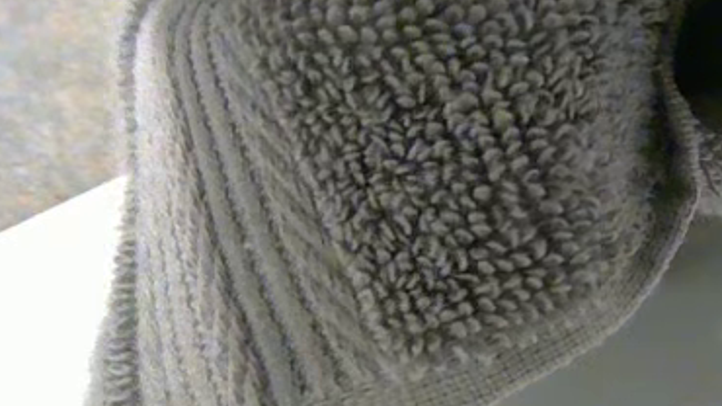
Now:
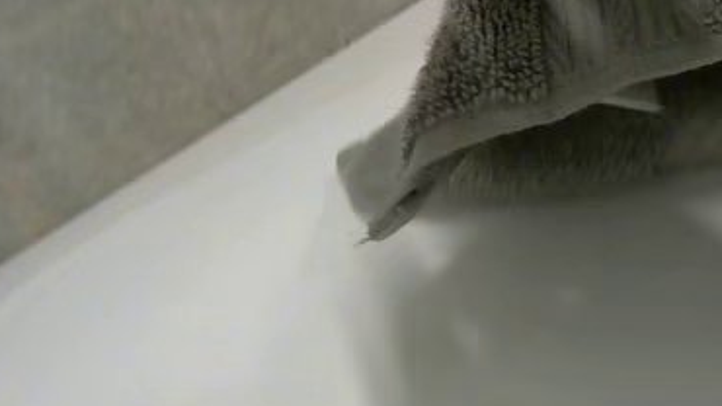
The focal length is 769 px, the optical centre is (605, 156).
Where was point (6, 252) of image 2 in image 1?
out of view
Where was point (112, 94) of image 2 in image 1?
out of view
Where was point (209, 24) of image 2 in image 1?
[55, 107]
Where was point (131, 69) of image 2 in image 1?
out of view
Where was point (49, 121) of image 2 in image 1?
out of view
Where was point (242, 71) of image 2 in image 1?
[86, 154]
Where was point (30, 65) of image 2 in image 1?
out of view
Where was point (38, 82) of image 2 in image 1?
out of view
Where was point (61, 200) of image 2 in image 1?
out of view
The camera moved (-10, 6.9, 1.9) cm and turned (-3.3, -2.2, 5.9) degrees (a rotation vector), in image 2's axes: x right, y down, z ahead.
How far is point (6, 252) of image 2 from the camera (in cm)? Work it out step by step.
Match in image 1: out of view, so can't triangulate
Depth ~ 54.0 cm
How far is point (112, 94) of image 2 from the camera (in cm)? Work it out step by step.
Match in image 1: out of view, so can't triangulate
Depth ~ 54.4 cm
